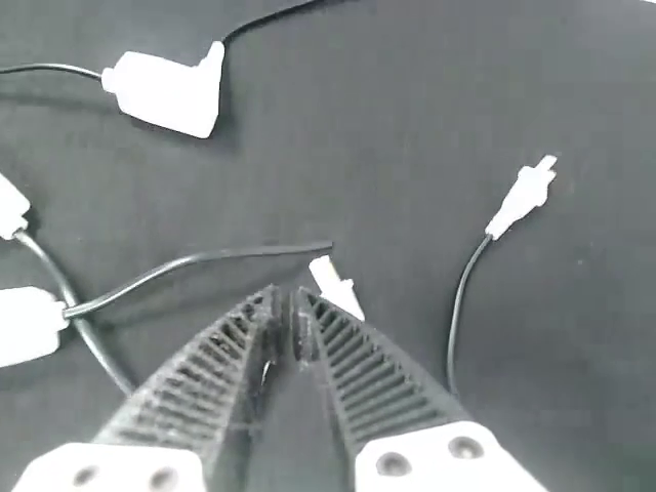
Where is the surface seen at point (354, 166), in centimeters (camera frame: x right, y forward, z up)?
(1.7, 25.2, 3.9)

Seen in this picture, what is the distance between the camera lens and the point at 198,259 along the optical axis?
0.228 m

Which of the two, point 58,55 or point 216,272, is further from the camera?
point 58,55

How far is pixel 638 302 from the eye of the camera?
0.785 feet

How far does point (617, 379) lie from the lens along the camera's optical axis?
0.225 meters

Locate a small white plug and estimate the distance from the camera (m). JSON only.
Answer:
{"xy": [333, 286], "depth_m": 0.228}

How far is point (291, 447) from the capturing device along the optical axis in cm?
20.5

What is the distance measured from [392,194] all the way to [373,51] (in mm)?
93

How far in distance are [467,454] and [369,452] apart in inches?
0.66

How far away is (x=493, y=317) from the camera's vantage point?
231mm

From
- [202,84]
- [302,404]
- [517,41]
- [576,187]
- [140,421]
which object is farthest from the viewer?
[517,41]

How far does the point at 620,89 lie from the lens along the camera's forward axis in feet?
0.932

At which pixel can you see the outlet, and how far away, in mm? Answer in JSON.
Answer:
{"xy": [165, 92], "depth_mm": 233}

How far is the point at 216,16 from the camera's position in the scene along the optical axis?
0.277 metres

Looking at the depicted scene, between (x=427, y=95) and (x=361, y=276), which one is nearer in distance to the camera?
(x=361, y=276)

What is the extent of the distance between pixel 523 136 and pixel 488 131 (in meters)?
0.020

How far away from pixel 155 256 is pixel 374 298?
4.30 inches

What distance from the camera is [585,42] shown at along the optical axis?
0.294 metres

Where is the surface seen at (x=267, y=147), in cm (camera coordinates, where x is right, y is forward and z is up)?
(-3.0, 25.2, 5.0)
